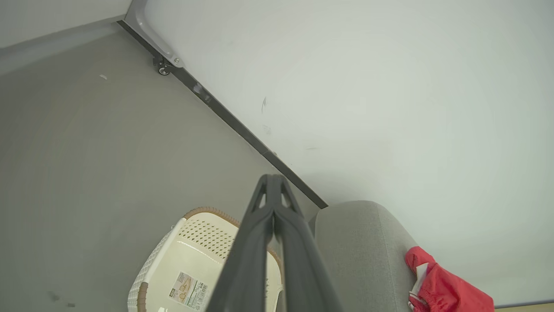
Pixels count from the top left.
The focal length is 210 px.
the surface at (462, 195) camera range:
889 mm.
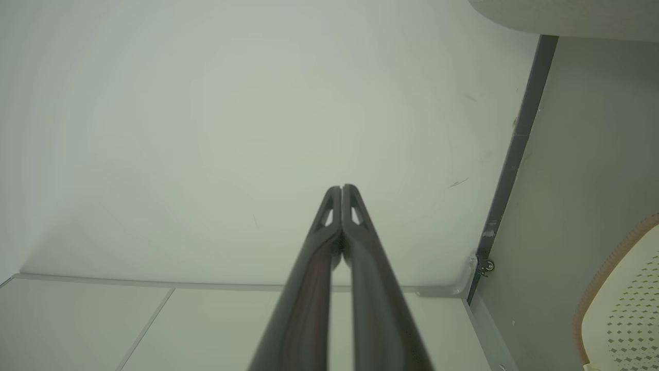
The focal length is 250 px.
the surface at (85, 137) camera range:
734 mm.
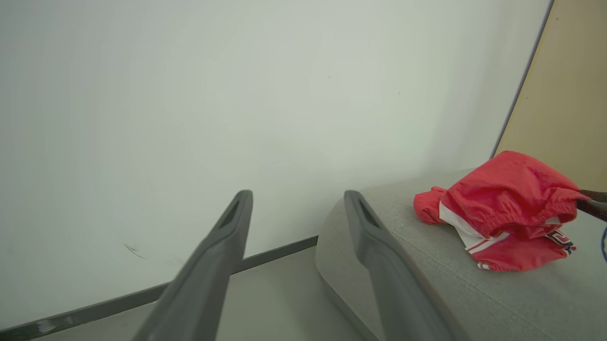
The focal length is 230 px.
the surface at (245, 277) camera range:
771 mm.
